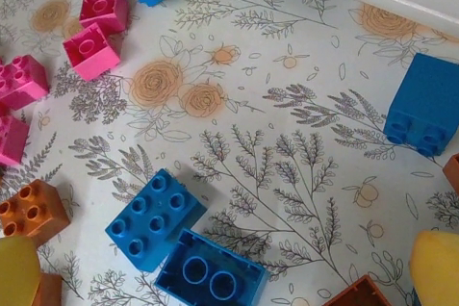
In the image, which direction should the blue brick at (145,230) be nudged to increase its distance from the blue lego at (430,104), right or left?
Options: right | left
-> left
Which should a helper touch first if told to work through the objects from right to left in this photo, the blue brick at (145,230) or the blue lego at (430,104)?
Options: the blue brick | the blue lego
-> the blue lego
